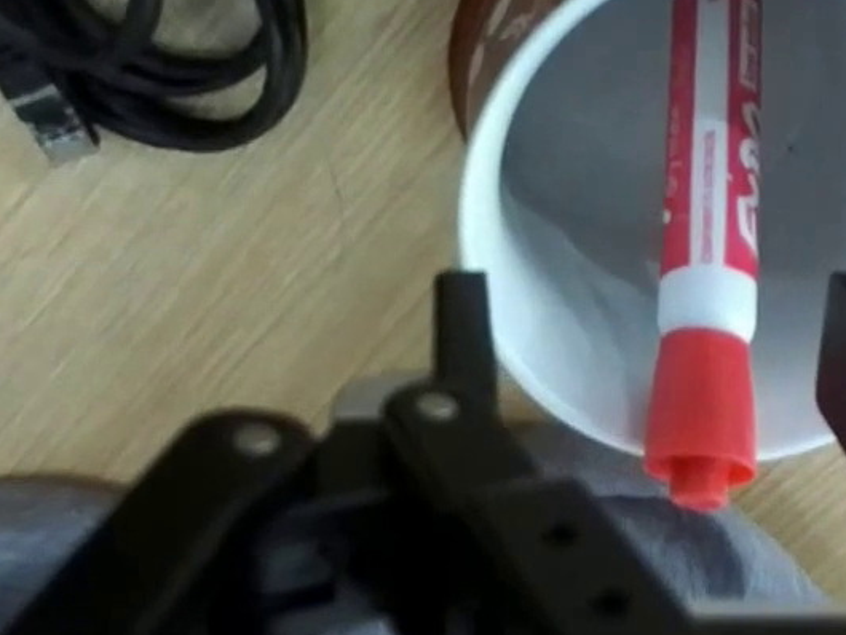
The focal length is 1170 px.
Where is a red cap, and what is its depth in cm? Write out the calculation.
Position in the image: (698, 420)
Endpoints: (699, 329), (699, 509)
Size in pixels = 509 - 329 = 180 px
Physical size ≈ 2.9 cm
Distance = focal length * physical size / size in pixels = 1170 * 2.9 / 180 = 18.9 cm
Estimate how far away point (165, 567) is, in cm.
9.8
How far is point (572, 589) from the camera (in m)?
0.089
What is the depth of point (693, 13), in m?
0.220
